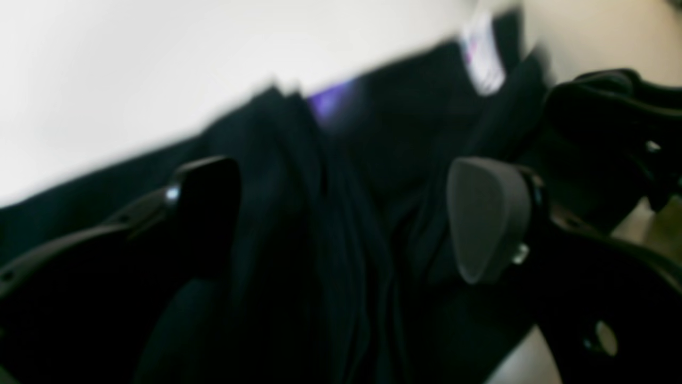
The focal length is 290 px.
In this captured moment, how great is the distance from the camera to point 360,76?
20.9cm

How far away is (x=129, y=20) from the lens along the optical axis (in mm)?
188

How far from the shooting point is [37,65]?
0.538ft

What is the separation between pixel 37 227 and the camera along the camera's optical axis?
133 millimetres

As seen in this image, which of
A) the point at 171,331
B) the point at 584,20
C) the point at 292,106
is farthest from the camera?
the point at 584,20

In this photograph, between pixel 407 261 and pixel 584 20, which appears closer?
pixel 407 261

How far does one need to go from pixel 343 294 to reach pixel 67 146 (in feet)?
0.535

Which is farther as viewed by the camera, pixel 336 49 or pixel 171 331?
pixel 336 49

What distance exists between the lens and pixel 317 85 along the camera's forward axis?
19.8cm

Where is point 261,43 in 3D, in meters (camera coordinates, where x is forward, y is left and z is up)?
(0.202, 0.060, 0.106)

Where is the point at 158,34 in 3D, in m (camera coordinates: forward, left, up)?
(0.188, 0.124, 0.105)

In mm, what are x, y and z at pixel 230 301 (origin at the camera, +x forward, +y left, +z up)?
(135, 54, -50)

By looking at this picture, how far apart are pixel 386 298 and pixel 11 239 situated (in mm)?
177

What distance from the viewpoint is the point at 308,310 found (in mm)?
139

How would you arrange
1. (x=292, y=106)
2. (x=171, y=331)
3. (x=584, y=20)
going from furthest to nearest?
(x=584, y=20), (x=292, y=106), (x=171, y=331)

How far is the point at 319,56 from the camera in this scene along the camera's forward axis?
0.208 metres

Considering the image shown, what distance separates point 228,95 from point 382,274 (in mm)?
141

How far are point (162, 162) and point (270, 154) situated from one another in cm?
5.7

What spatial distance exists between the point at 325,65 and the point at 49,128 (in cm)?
16.3

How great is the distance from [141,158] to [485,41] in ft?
0.914

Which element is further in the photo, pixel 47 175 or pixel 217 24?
pixel 217 24

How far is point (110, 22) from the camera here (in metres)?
0.185

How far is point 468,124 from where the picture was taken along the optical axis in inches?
8.17
